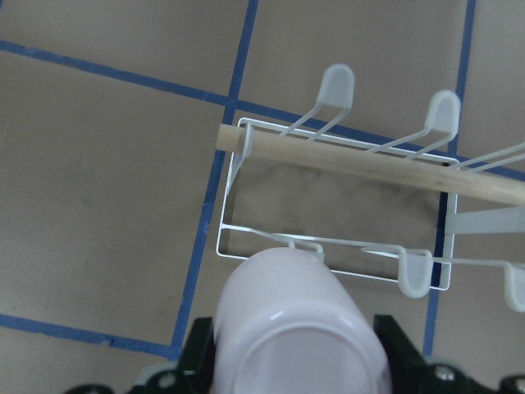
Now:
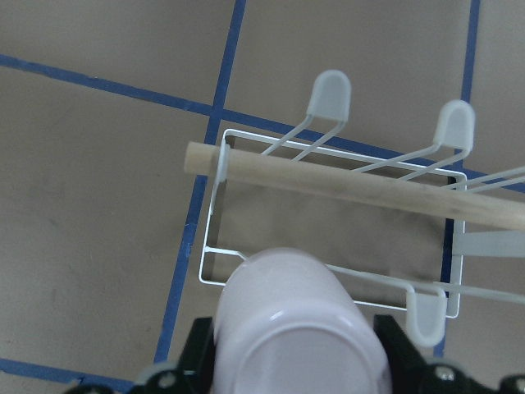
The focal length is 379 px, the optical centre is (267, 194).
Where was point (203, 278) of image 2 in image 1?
[220, 252]
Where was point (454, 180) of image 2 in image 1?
[448, 165]
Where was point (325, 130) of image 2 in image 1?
[330, 118]
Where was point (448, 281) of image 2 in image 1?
[440, 255]
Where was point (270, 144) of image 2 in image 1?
[280, 132]
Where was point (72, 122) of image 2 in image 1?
[101, 111]
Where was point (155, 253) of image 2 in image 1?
[176, 229]
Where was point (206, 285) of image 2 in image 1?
[222, 258]
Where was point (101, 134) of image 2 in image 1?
[127, 122]
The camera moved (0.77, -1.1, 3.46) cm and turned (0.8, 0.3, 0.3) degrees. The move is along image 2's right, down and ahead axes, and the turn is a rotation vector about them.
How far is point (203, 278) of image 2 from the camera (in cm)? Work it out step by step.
In image 1: (220, 252)
Lens distortion: small
Without the rotation = (220, 252) rotated by (-0.8, -0.3, -0.3) degrees = (218, 258)
Shift in y = 258 - 278 = -20 px
Pixels from centre = 258 - 194 = 64 px
Depth = (focal length × move down - pixels from centre × move ahead) / shift = (379 × (-1.1) - 64 × 3.46) / (-20) = (-416.9 - 221.44) / (-20) = -638.34 / (-20) = 31.9 cm
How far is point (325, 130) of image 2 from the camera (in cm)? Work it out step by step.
In image 1: (330, 118)
Lens distortion: small
Without the rotation = (330, 118) rotated by (-0.8, -0.3, -0.3) degrees = (327, 123)
Shift in y = 123 - 130 = -7 px, too small to triangulate
Depth by eye ≈ 35.3 cm
